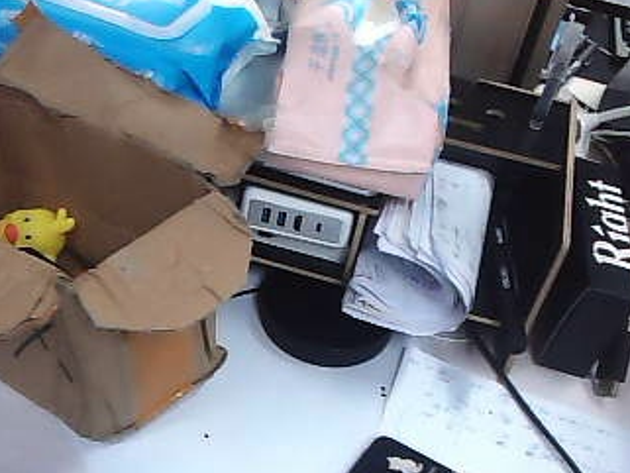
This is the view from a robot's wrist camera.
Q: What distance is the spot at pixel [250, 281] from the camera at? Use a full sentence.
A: The spot at pixel [250, 281] lies at roughly 67.4 centimeters from the camera.
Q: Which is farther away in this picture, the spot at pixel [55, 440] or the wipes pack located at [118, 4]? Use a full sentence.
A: Seen from the camera, of the spot at pixel [55, 440] and the wipes pack located at [118, 4] the further one is the wipes pack located at [118, 4].
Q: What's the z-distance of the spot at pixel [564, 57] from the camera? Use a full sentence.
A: The z-distance from the camera to the spot at pixel [564, 57] is 67.5 centimeters.
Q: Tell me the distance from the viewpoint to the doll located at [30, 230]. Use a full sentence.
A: The estimated depth of the doll located at [30, 230] from the camera is 58.3 centimeters.
